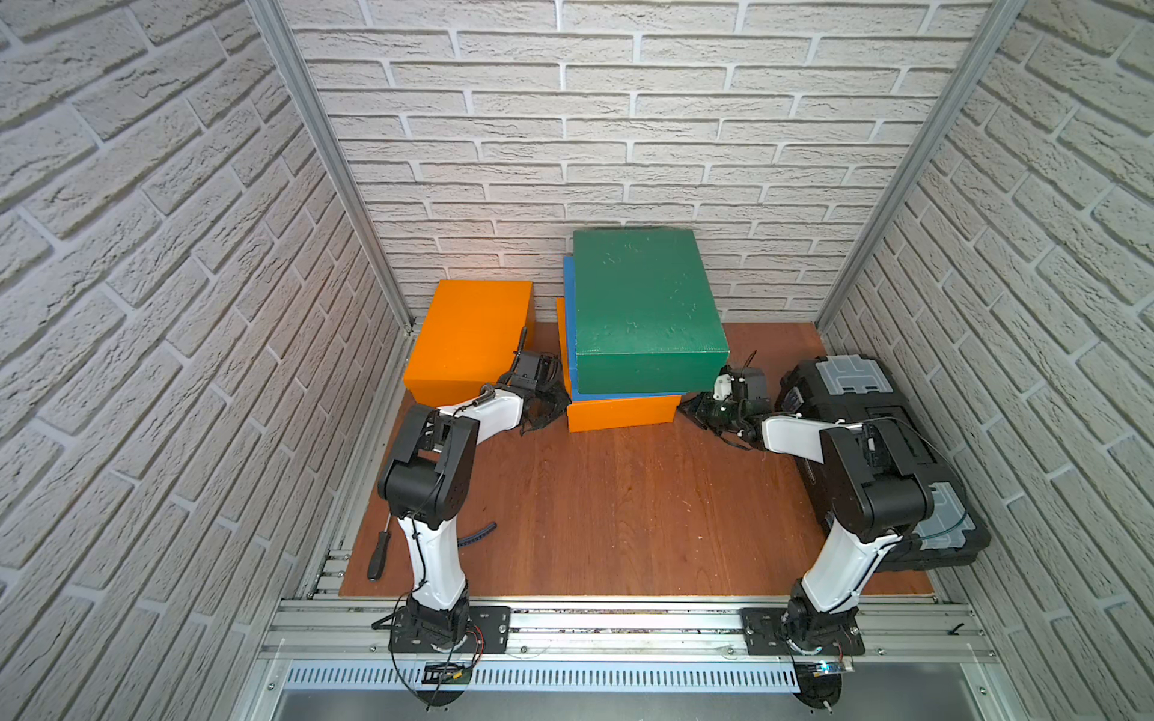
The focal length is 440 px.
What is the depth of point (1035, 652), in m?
0.669
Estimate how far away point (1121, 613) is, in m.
0.556
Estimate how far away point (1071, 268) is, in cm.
60.8
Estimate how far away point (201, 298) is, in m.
0.600
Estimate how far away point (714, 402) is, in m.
0.892
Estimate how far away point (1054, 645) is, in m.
0.641
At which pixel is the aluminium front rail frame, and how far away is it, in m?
(604, 646), 0.749 m
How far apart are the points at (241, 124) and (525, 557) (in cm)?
86.4
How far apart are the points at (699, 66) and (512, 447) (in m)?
0.839
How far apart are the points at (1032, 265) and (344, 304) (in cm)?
125.5
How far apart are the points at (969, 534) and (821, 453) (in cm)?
38.2
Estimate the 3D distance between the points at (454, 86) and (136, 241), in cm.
55.1
